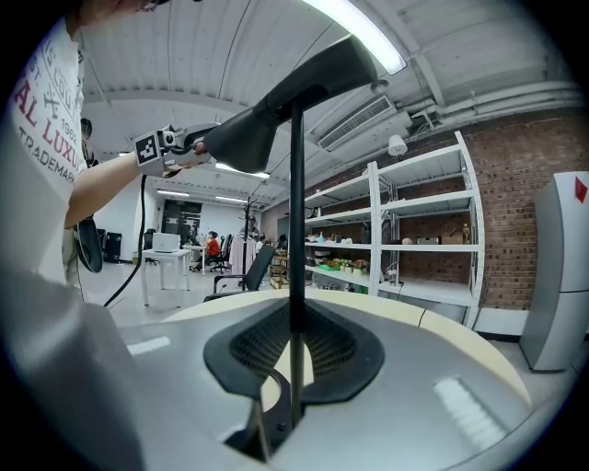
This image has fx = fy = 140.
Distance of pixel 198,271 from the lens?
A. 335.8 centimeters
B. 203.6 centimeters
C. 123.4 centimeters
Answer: A. 335.8 centimeters
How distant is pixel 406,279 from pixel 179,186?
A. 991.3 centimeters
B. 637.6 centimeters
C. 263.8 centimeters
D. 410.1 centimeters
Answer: B. 637.6 centimeters
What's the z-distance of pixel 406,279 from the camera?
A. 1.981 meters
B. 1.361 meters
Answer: B. 1.361 meters
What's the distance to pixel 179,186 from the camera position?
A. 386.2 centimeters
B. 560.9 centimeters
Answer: A. 386.2 centimeters
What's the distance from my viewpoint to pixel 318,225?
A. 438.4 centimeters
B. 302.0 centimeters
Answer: B. 302.0 centimeters
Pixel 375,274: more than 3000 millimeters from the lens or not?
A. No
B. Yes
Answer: A. No
